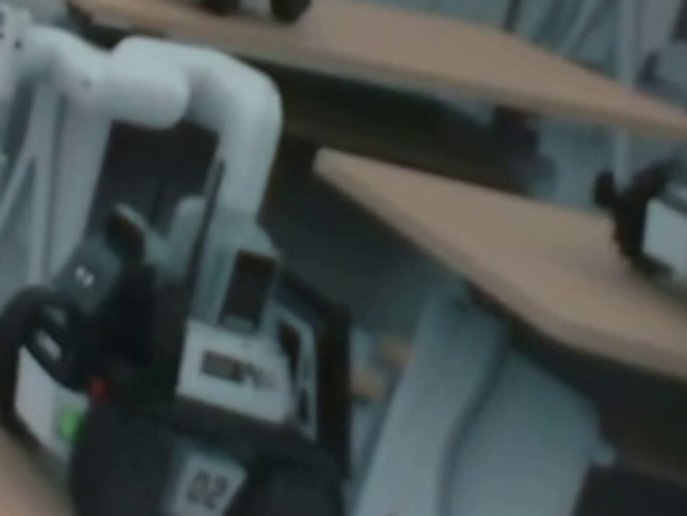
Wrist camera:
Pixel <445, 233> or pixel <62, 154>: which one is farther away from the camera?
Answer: Pixel <62, 154>.
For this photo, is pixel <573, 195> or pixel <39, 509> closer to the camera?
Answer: Pixel <573, 195>.
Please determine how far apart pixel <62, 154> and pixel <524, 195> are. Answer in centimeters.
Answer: 6.6 cm.
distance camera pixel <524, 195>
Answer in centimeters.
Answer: 16.0 cm.
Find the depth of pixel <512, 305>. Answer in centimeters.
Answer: 16.0 cm.
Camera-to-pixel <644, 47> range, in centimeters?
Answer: 15.4 cm.
